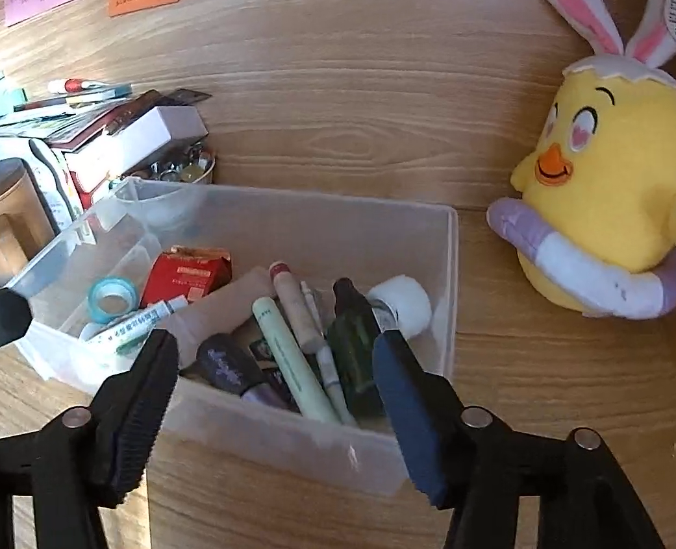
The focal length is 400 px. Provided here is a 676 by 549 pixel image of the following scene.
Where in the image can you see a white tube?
[138,326]

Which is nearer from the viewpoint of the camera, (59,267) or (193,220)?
(59,267)

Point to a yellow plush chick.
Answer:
(619,186)

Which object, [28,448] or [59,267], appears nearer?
[28,448]

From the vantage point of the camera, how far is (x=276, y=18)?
0.956 ft

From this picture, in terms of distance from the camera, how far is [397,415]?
95mm

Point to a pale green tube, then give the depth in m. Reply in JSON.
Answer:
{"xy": [291, 361], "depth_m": 0.221}

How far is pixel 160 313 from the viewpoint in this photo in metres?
0.234

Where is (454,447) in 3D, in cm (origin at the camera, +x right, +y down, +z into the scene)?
(2.4, 3.5, 7.3)

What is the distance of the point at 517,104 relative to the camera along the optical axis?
30.3 cm

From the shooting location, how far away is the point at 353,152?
14.32 inches

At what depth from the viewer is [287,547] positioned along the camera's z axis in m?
0.163

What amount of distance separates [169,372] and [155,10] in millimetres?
361

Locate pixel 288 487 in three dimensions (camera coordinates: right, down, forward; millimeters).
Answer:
(-22, 112, 189)

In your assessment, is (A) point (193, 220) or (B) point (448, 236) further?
(A) point (193, 220)

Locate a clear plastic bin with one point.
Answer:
[281,442]

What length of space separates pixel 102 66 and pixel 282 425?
410mm

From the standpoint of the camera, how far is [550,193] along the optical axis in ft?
0.751

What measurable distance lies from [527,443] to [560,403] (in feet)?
0.586

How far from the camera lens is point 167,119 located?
0.307 m

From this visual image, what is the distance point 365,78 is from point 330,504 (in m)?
0.315
